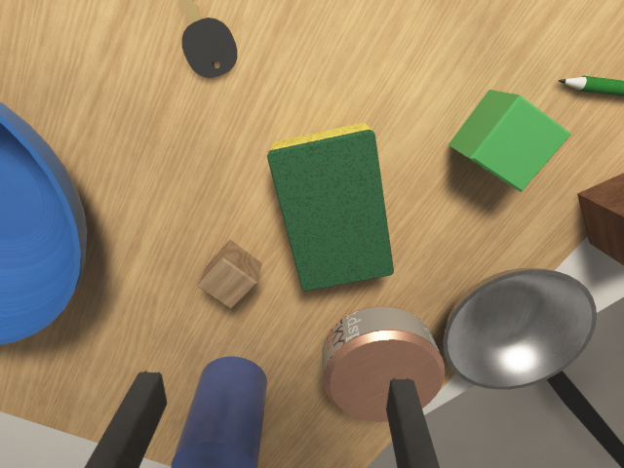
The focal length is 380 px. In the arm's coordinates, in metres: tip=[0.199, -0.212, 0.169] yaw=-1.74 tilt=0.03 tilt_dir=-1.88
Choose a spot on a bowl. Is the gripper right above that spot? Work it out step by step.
Bowl: at (519, 328)
Going straight down, the gripper lands at: (290, 233)
Offset right in the image ≈ 0.170 m
Offset up in the image ≈ -0.086 m
Image right, in the arm's axes = (cos(yaw), sin(yaw)) = (cos(-1.74), sin(-1.74)) = (-0.168, -0.986)
Image up, in the arm's axes = (-sin(yaw), cos(yaw)) = (0.986, -0.168)
Move = offset right * image right + offset up * image up = 0.170 * (-0.168, -0.986) + (-0.086) * (0.986, -0.168) = (-0.113, -0.153) m
Target = tip + move = (0.199, -0.212) + (-0.113, -0.153) = (0.086, -0.365) m
Length of the move = sqrt((-0.113)^2 + (-0.153)^2) = 0.190 m
Lined up (within 0.02 m)? 0.190 >= 0.02, so no
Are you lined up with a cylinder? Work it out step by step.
Cylinder: at (224, 417)
Going straight down, the gripper lands at: (290, 233)
Offset right in the image ≈ -0.041 m
Offset up in the image ≈ -0.120 m
Image right, in the arm's axes = (cos(yaw), sin(yaw)) = (cos(-1.74), sin(-1.74)) = (-0.168, -0.986)
Image up, in the arm's axes = (-sin(yaw), cos(yaw)) = (0.986, -0.168)
Move = offset right * image right + offset up * image up = -0.041 * (-0.168, -0.986) + (-0.120) * (0.986, -0.168) = (-0.111, 0.061) m
Target = tip + move = (0.199, -0.212) + (-0.111, 0.061) = (0.088, -0.151) m
Length of the move = sqrt((-0.111)^2 + 0.061^2) = 0.127 m
Lined up (within 0.02 m)? 0.127 >= 0.02, so no
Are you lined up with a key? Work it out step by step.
Key: at (207, 43)
Going straight down, the gripper lands at: (290, 233)
Offset right in the image ≈ -0.045 m
Offset up in the image ≈ 0.099 m
Image right, in the arm's axes = (cos(yaw), sin(yaw)) = (cos(-1.74), sin(-1.74)) = (-0.168, -0.986)
Image up, in the arm's axes = (-sin(yaw), cos(yaw)) = (0.986, -0.168)
Move = offset right * image right + offset up * image up = -0.045 * (-0.168, -0.986) + 0.099 * (0.986, -0.168) = (0.105, 0.028) m
Target = tip + move = (0.199, -0.212) + (0.105, 0.028) = (0.304, -0.184) m
Length of the move = sqrt(0.105^2 + 0.028^2) = 0.109 m
Lined up (within 0.02 m)? 0.109 >= 0.02, so no
